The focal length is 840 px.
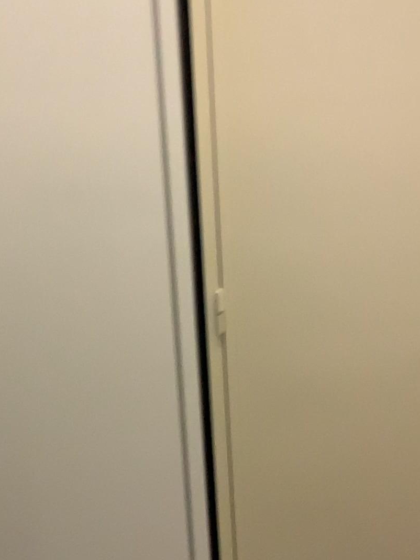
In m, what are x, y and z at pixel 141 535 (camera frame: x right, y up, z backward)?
(-0.14, -0.54, -1.76)

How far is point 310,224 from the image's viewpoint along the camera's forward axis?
1605 millimetres

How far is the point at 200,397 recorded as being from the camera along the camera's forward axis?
1.76 metres

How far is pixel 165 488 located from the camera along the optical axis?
1735 mm

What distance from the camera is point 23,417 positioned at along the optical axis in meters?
1.69

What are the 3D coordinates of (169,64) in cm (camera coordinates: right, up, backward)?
(-7, 39, -151)

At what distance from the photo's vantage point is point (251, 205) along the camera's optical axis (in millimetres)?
1587

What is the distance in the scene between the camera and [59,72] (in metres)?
1.50

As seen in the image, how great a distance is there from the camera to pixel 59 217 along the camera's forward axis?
1574 millimetres

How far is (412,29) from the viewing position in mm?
1509

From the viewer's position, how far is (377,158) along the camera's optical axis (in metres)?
1.57

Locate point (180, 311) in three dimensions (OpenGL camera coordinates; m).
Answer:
(-0.06, -0.06, -1.72)

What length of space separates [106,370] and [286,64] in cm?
68

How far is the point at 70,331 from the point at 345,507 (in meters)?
0.68
